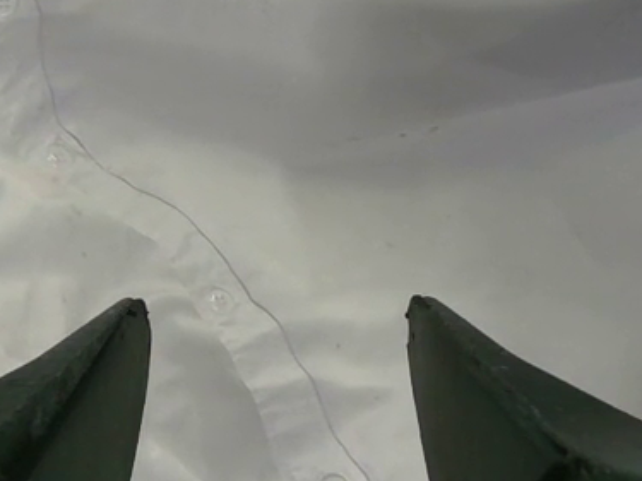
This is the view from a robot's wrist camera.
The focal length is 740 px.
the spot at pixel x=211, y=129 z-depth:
27cm.
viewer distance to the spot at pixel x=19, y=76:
29cm.
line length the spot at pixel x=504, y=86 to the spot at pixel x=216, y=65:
10cm.
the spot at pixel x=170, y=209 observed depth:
29cm.
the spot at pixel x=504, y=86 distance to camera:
25cm.
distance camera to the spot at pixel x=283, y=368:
30cm.
